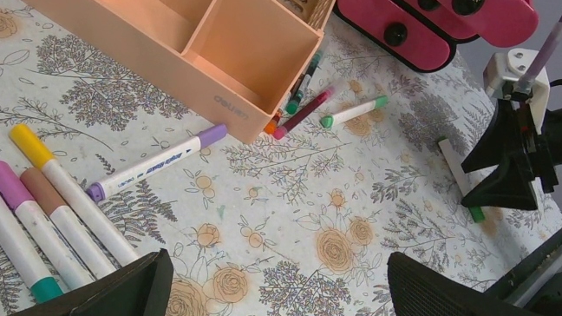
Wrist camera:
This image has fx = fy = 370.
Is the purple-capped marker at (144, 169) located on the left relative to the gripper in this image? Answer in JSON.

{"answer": true}

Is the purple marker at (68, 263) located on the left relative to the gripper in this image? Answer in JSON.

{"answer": true}

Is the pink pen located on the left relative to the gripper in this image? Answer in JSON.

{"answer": false}

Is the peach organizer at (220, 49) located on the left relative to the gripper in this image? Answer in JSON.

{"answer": true}

